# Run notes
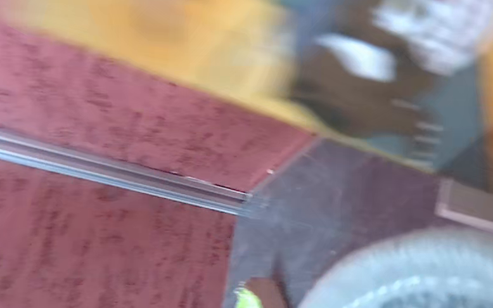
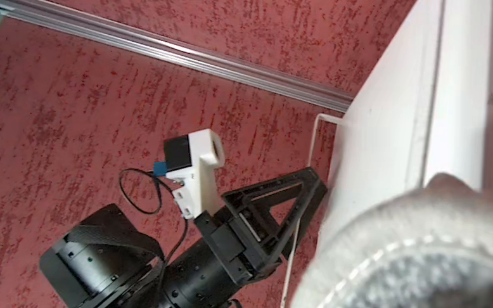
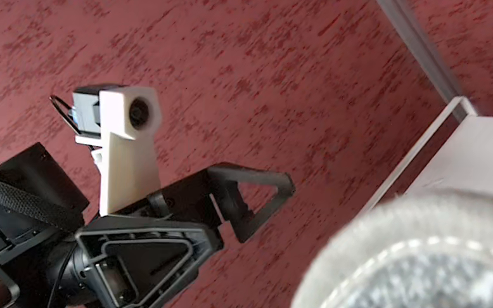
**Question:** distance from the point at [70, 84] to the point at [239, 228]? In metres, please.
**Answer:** 0.460

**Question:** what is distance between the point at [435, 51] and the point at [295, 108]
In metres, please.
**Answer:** 0.325

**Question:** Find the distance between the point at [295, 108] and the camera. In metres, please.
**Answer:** 0.814

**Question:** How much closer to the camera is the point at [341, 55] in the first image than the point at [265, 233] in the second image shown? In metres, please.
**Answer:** 0.305

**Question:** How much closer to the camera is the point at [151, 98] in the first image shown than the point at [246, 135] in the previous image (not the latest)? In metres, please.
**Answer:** 0.290

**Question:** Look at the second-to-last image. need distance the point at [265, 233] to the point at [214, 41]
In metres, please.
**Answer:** 0.609

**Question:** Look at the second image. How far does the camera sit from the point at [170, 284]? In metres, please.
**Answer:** 0.392

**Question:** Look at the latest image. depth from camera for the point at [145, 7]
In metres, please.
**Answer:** 0.753

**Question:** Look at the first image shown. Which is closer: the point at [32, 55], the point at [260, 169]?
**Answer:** point at [32, 55]

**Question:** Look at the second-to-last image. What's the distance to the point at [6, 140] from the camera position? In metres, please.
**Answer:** 0.887

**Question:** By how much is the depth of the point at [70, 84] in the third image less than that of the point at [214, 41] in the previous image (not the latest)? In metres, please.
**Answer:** 0.168

